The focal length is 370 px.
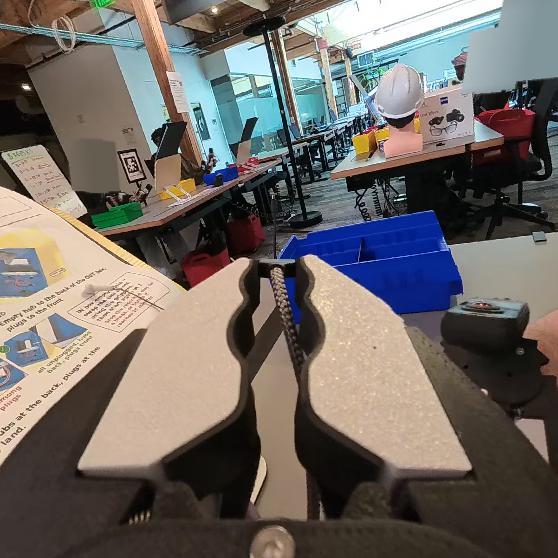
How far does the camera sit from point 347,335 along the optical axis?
0.295 feet

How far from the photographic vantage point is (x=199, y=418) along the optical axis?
0.070 m

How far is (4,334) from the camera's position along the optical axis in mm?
271

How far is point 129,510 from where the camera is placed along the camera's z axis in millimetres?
56

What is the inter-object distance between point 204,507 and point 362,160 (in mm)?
2017

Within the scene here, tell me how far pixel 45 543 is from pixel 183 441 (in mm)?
23

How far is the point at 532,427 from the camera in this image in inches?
10.63

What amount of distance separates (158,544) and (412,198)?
199.1cm

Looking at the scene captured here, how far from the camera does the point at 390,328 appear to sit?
0.093 metres

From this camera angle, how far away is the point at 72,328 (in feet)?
0.987

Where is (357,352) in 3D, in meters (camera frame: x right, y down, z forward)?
(0.018, 0.017, 0.085)

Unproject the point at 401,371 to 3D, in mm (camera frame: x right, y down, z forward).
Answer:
(26, 20, 80)

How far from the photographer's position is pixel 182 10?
166.30 inches

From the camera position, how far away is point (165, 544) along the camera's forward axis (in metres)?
0.048

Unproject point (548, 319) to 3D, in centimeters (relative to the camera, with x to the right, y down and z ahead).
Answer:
(24.3, 3.7, 33.7)
